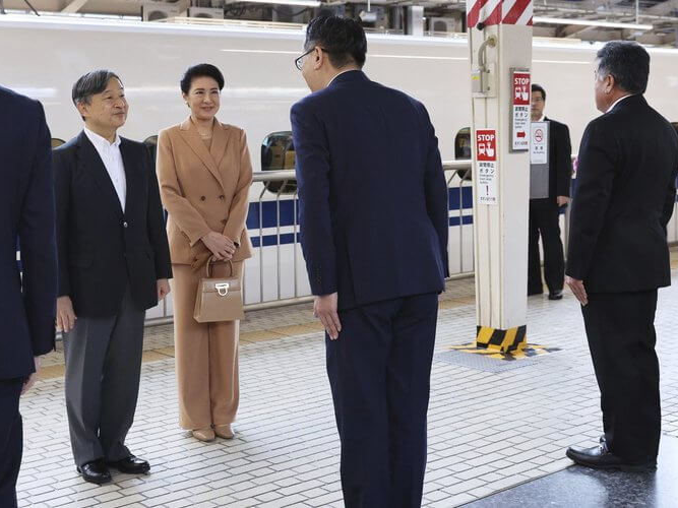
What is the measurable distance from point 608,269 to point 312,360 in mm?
3023

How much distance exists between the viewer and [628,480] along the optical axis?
170 inches

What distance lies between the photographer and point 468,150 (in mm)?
9823

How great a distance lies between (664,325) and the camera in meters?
7.82

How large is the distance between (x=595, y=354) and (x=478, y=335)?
2468 mm

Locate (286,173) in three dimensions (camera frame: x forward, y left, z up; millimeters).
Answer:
(7806, 429, 656)

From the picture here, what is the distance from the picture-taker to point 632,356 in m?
4.38

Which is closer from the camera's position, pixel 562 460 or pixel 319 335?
pixel 562 460

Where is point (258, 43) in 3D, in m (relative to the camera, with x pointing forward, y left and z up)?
(8.21, 0.69, 1.80)

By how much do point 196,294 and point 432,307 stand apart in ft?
6.18

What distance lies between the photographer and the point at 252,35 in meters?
8.17

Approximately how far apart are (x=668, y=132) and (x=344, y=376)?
2.02m

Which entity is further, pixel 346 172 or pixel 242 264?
pixel 242 264

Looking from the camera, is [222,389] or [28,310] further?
[222,389]

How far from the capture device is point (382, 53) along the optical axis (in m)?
9.02

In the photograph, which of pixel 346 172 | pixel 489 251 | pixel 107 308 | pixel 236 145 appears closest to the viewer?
pixel 346 172

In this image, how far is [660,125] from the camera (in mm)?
4359

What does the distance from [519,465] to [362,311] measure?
1.63 meters

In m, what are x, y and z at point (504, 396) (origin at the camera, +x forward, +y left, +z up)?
(5.78, -0.99, -0.85)

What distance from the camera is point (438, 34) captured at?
39.6 feet

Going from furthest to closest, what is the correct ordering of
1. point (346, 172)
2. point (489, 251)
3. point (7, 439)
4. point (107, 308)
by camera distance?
point (489, 251) → point (107, 308) → point (346, 172) → point (7, 439)

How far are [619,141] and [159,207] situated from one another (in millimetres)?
2145

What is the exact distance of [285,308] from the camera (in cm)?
910
